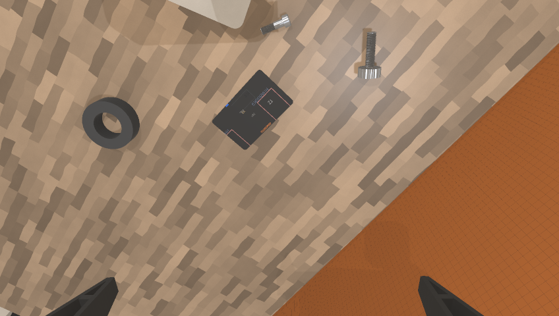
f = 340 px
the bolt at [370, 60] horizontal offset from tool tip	Right by 0.091 meters
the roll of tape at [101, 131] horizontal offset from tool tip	Left by 0.214 meters
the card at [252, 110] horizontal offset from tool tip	Left by 0.035 meters
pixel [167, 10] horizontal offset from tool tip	Left by 0.121 meters
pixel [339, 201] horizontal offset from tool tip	Right by 0.075 meters
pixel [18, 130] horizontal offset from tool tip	Left by 0.324 meters
